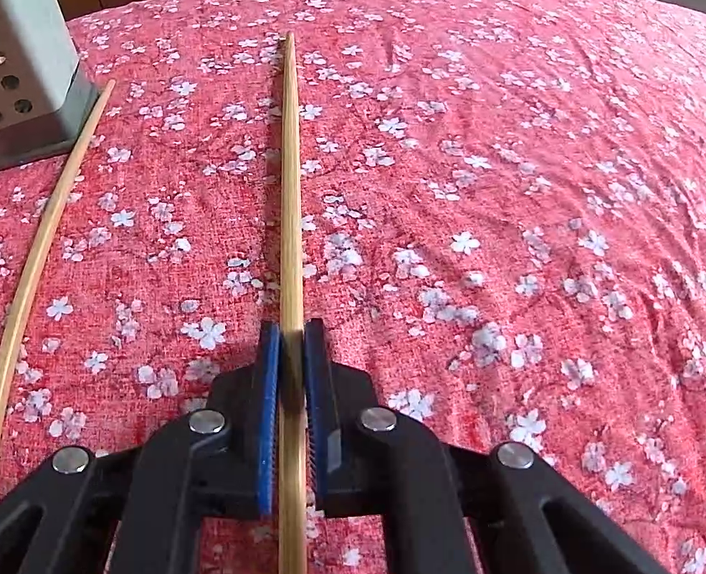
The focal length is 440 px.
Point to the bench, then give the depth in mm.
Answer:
(580,189), 170 mm

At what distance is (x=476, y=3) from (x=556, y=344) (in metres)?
0.25

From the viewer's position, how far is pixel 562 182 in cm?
17.2

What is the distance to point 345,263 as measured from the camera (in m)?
0.15

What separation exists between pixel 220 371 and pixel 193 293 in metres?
0.03

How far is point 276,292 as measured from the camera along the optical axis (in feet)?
0.47

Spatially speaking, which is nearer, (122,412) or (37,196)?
(122,412)

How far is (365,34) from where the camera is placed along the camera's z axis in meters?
0.22

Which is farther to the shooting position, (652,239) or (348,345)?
(652,239)

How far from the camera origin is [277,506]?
109 millimetres

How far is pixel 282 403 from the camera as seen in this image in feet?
0.39

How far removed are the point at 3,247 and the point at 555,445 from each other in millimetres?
218

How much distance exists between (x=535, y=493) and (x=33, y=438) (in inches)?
5.51

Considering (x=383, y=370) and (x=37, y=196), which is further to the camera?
(x=37, y=196)

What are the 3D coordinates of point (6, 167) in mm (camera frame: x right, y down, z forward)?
(-172, -55, 165)

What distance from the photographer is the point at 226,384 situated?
92 mm

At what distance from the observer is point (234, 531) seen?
105 millimetres

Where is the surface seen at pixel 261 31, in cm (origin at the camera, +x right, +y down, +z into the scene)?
(-5.1, -14.8, 22.3)
